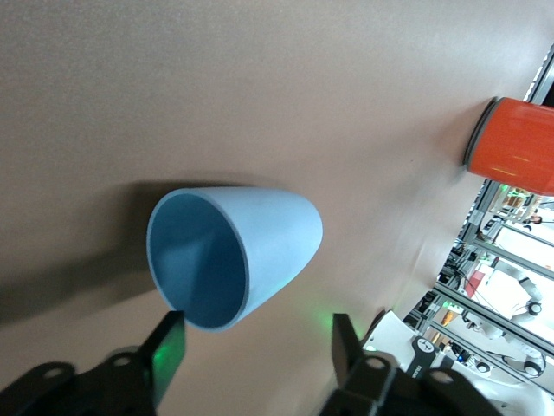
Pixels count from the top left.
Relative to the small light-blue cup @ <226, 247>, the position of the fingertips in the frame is lower.
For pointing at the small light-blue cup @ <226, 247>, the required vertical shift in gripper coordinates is up.
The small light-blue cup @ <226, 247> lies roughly 8.5 centimeters from the fingertips.
